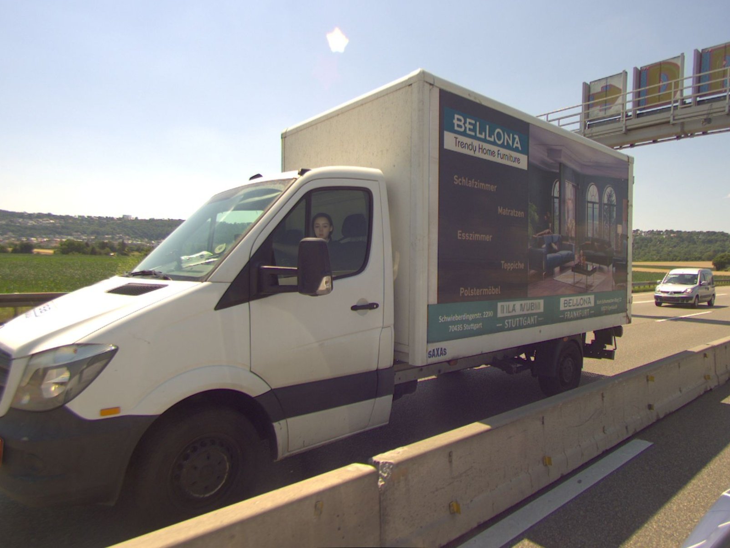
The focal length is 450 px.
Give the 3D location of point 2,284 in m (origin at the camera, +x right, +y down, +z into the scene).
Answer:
(-29.78, 0.83, 37.77)

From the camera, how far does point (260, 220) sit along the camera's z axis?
4.69 m

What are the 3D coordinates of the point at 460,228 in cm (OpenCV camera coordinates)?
(80, -37, 380)

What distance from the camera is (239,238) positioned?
4.46 meters

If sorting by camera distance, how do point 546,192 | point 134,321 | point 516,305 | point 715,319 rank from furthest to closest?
point 715,319 > point 546,192 > point 516,305 > point 134,321

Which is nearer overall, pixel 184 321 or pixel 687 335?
pixel 184 321

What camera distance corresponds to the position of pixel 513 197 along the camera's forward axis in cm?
428

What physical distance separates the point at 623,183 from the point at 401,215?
3754 millimetres

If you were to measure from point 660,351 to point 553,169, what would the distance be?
5.77 meters

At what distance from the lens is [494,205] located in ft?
13.3

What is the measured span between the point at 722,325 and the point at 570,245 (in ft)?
36.7

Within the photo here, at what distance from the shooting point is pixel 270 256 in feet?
11.0

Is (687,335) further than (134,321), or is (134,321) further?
(687,335)

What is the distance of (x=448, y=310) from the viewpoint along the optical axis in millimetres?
3796

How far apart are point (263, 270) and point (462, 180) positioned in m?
1.80

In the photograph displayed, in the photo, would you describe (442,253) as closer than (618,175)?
Yes

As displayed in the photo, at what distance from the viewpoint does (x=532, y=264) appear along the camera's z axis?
14.7 ft

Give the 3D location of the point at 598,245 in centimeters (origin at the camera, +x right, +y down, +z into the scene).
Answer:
(283, -33, 544)

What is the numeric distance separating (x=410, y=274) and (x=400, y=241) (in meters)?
0.30

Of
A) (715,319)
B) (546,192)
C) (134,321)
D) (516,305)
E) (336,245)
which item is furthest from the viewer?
(715,319)

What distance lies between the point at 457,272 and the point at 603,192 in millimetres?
2932

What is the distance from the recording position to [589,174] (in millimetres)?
5287

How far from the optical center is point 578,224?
5.11 meters
